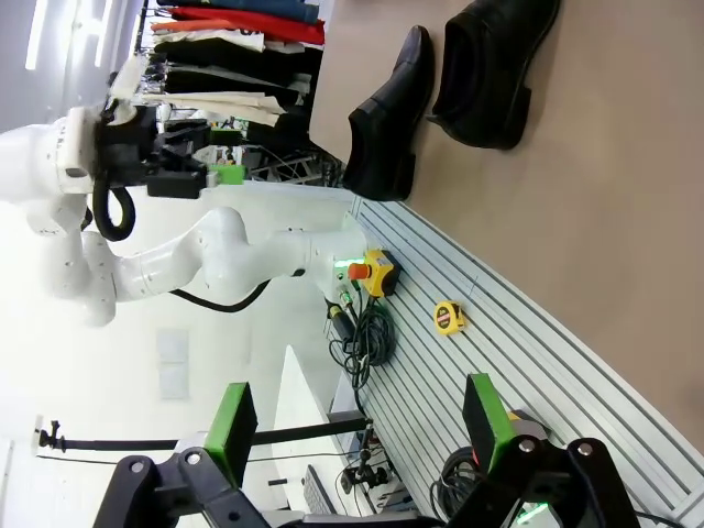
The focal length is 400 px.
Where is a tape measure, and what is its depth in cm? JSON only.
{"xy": [451, 323], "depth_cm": 67.3}
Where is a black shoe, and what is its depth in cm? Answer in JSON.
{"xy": [380, 171], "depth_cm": 54.7}
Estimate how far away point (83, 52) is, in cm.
286.9
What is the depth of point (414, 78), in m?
0.51
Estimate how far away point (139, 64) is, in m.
0.34
